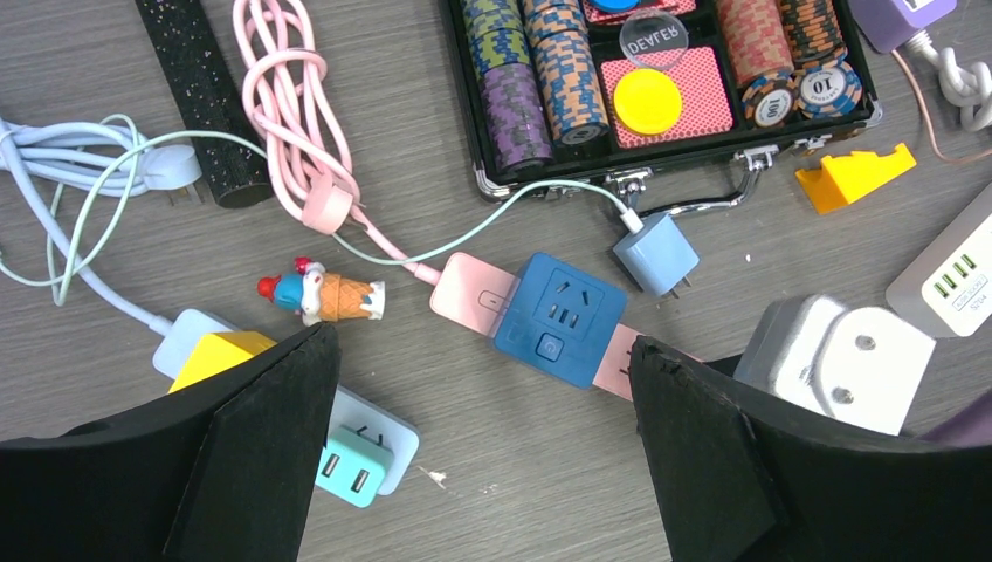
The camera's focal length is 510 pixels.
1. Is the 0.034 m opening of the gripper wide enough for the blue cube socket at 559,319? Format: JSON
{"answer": false}
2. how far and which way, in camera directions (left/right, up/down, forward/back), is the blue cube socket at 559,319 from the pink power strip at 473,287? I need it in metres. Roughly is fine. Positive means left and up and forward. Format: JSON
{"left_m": -0.05, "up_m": -0.02, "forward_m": -0.06}
